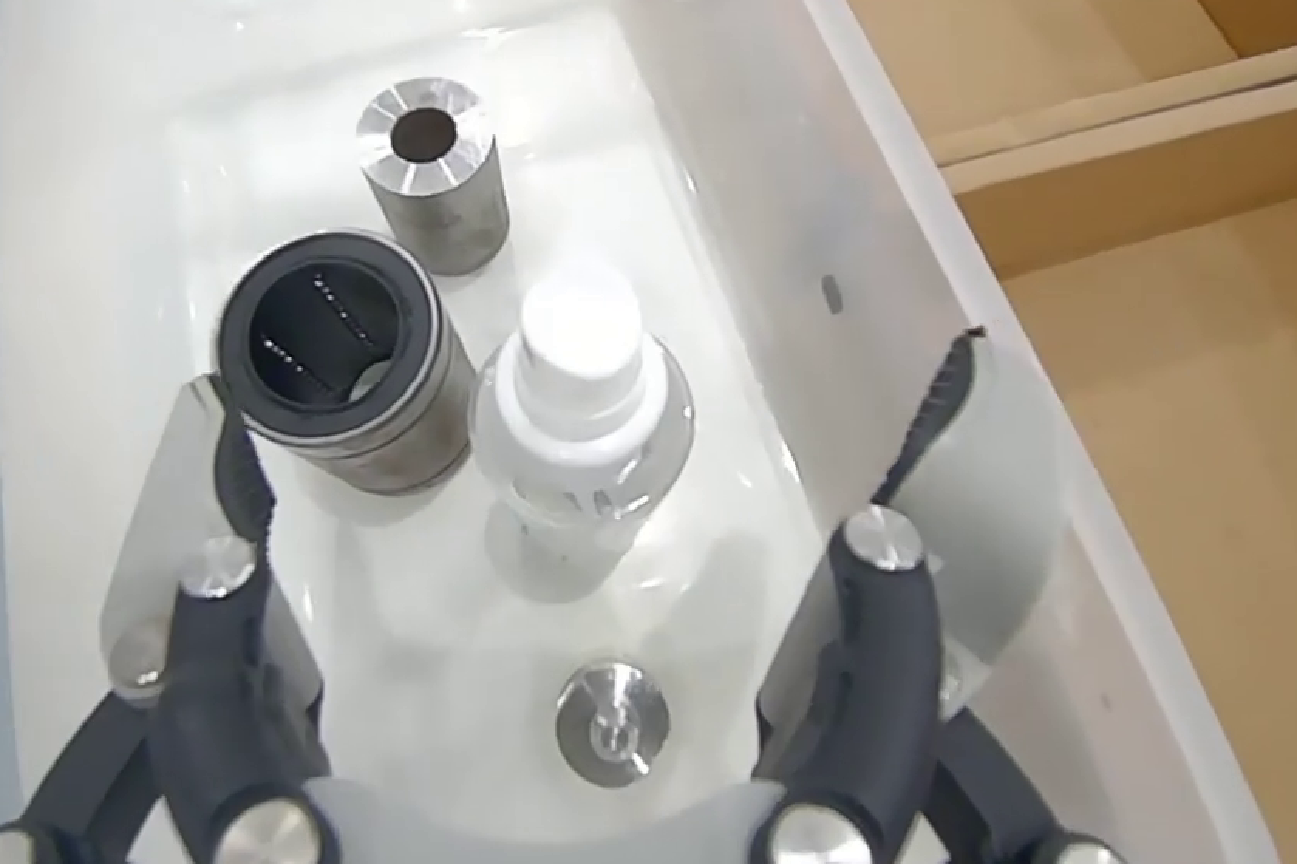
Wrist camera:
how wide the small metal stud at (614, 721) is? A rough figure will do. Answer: Somewhere near 24 mm.
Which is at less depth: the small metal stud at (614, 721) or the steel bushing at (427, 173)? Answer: The small metal stud is nearer the lens.
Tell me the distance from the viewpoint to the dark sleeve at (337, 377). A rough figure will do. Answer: Roughly 211 mm.
